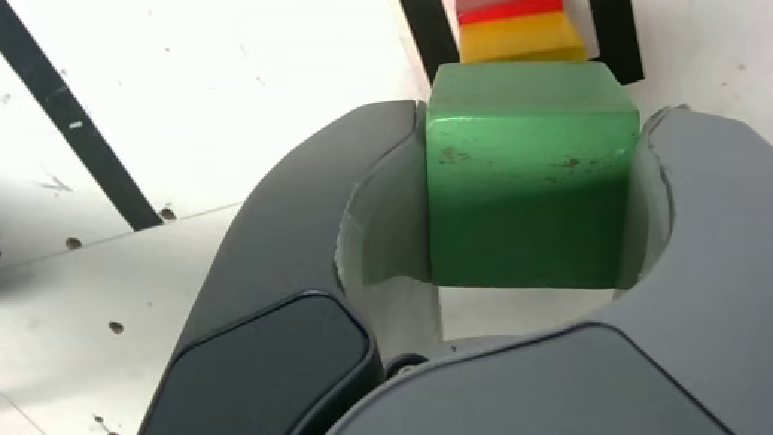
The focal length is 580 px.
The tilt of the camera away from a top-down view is 36°.
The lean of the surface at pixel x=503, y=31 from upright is 5°.
